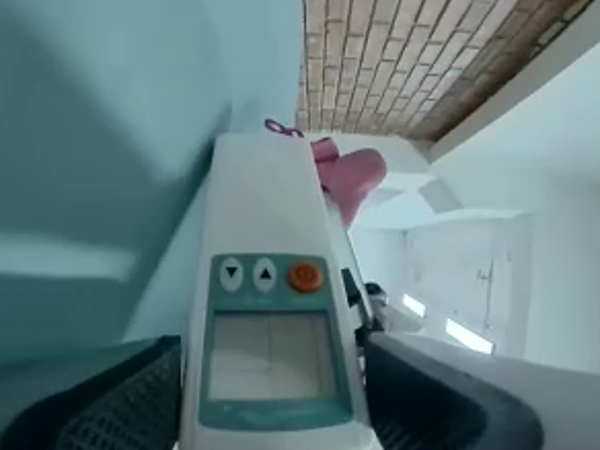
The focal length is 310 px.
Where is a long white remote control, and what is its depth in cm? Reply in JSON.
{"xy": [270, 309], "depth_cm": 9.1}
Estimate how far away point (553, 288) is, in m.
1.459
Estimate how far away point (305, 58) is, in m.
0.935
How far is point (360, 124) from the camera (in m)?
1.424
